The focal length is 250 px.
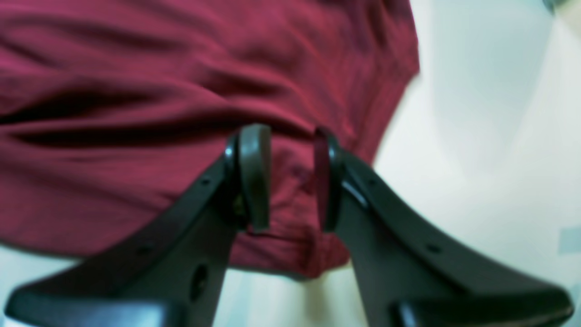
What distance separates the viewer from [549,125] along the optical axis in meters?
0.229

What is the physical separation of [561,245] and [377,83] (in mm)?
202

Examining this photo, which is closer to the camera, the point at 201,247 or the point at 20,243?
the point at 201,247

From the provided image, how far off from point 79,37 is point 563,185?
0.387 m

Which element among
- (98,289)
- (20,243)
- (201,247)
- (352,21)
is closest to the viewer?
(98,289)

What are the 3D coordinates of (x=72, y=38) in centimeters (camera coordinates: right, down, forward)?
(-13.2, -7.5, 14.8)

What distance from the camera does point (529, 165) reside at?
0.211m

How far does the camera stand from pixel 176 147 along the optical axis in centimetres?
15.3

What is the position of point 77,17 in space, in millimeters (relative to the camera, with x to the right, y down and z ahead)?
(-128, -88, 147)

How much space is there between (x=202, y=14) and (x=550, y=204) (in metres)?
0.314

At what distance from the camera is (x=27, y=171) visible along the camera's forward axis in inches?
5.01

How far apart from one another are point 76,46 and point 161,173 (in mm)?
93

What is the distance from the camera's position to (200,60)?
6.40 inches

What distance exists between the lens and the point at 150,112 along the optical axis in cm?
14.6

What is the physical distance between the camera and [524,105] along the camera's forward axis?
0.226 metres

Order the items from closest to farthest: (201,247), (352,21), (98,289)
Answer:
(98,289), (201,247), (352,21)

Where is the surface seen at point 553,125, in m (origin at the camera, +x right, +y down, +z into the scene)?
(0.247, -0.036, 0.230)

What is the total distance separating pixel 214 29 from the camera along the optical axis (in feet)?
0.559

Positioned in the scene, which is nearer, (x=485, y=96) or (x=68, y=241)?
(x=68, y=241)

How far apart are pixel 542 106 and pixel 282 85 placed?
25.0 centimetres

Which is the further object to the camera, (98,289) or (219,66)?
(219,66)

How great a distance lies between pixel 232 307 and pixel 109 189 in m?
0.096

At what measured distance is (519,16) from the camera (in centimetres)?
25.3
